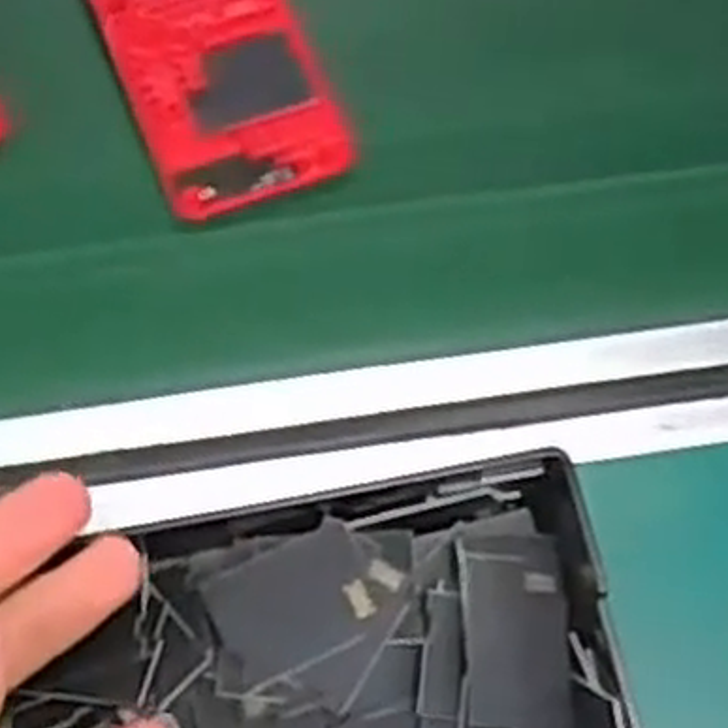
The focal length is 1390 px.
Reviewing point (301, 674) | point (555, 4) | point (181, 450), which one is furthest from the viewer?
point (555, 4)

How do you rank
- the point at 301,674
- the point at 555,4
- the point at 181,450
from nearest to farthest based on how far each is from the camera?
the point at 301,674, the point at 181,450, the point at 555,4

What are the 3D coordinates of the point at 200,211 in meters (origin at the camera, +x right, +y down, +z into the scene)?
(-0.053, -0.049, 0.442)

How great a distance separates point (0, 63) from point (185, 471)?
6.08 inches

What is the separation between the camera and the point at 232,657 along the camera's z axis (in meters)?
0.35

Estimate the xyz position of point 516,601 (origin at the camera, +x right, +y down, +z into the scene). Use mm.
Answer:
(39, 61, 367)

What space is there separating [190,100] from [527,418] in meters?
0.15

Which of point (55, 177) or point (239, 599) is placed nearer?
point (239, 599)

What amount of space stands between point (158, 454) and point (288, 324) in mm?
67

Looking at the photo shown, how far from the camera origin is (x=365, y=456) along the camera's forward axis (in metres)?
0.43

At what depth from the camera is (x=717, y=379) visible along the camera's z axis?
44.0cm

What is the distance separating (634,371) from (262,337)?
0.390ft

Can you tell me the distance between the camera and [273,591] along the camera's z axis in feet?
1.18

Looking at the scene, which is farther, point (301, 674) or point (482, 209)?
point (482, 209)

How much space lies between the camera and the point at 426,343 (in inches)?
18.27

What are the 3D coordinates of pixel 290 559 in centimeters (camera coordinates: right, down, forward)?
(-1.9, 5.1, 36.4)

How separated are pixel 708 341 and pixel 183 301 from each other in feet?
0.55

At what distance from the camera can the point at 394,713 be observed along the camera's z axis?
35.8 cm

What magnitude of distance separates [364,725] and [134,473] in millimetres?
104

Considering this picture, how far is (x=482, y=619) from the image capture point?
364mm

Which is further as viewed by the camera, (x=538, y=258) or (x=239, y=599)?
(x=538, y=258)

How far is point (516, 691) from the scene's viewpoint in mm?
363

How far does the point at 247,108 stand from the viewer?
45.6 cm
